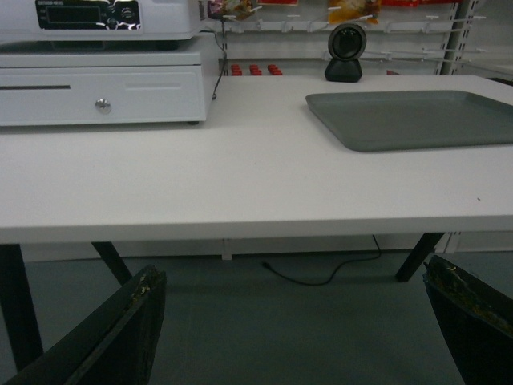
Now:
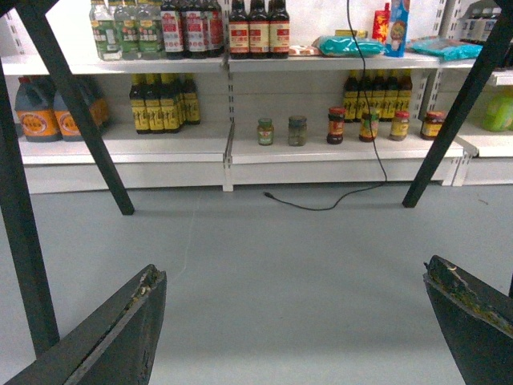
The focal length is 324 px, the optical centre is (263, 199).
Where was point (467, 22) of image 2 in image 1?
hidden
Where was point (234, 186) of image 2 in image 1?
[233, 256]
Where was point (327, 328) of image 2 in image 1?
out of view
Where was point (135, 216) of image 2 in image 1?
hidden
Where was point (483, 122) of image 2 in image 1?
hidden
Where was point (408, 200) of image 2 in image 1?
[402, 274]
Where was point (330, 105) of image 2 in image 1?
hidden
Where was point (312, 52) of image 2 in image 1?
hidden
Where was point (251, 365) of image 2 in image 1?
out of view
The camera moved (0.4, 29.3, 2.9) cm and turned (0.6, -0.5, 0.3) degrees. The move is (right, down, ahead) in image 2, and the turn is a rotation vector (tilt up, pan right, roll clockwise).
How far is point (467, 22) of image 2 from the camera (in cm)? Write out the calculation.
In image 1: hidden, so can't triangulate
Estimated depth ≈ 131.5 cm
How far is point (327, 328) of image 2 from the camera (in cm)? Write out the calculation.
In image 1: out of view, so can't triangulate
Estimated depth ≈ 75.7 cm
